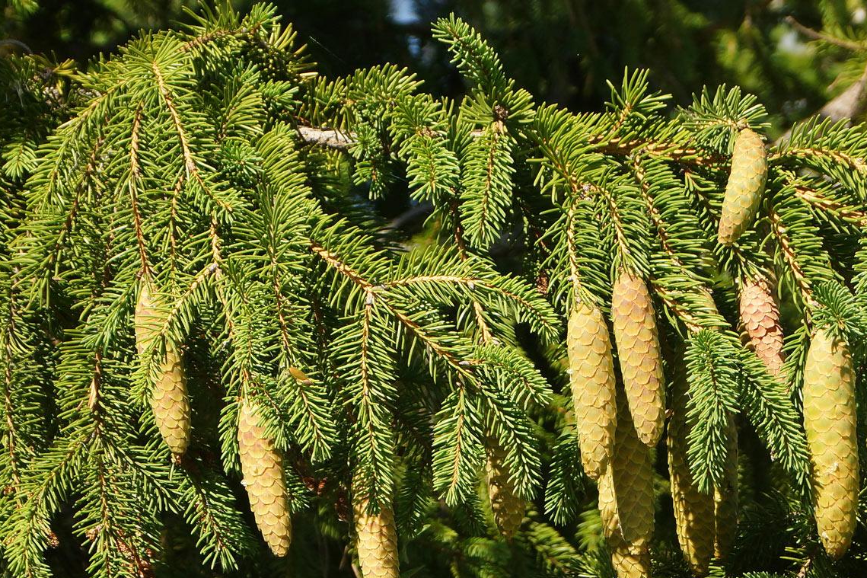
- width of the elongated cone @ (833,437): 26 mm
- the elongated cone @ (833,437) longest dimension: 123 mm
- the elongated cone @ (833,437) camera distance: 737 mm
